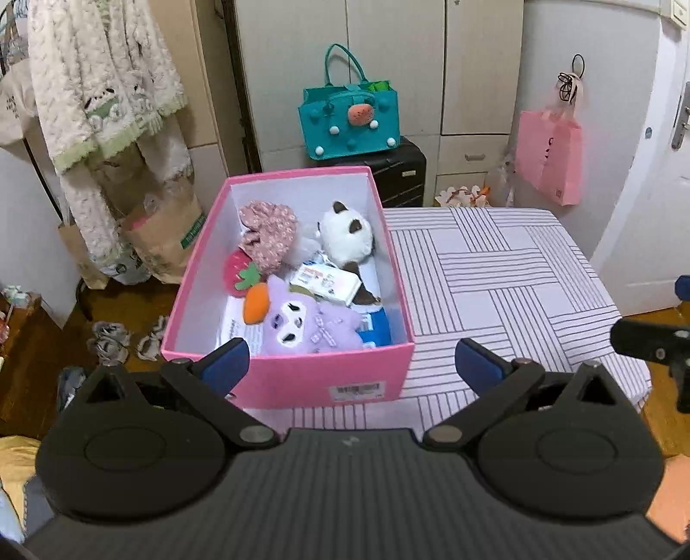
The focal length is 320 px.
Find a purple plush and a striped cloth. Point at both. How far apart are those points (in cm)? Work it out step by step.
Purple plush: pixel (298, 325), depth ≈ 30.0 cm
Striped cloth: pixel (504, 278), depth ≈ 40.7 cm
Offset across the image ≈ 26.5 cm
Depth offset = 40.7 - 30.0 = 10.7 cm
Distance = √(offset across the image² + depth offset²) = √(26.5² + 10.7²) = 28.6 cm
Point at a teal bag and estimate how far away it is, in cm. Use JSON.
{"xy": [350, 119], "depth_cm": 83.3}
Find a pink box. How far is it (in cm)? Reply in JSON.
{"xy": [205, 309], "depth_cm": 31.3}
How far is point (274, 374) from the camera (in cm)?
23.3
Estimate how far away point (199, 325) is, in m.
0.29
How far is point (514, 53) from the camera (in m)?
0.90
